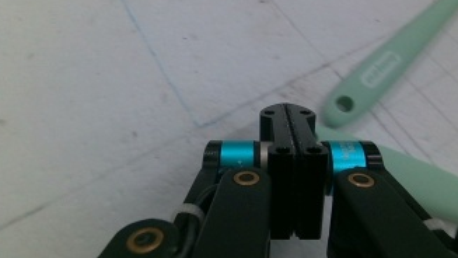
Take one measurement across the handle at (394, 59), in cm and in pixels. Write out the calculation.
Real size ≈ 1.4 cm
Endpoints: (382, 46), (403, 68)
Size in pixels = √((403 - 382)² + (68 - 46)²) = 30 px
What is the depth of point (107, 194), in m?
0.10
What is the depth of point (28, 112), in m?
0.12
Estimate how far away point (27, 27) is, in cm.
13.5
